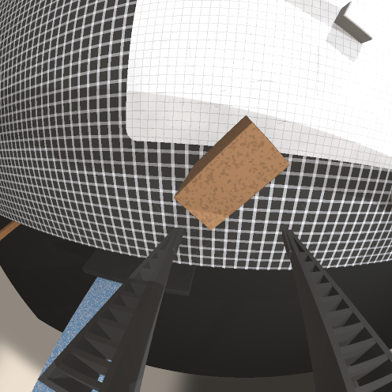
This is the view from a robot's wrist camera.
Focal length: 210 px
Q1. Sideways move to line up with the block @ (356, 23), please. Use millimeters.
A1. right: 128

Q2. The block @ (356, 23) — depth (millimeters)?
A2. 144

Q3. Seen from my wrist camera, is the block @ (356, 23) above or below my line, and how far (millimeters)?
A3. up: 172

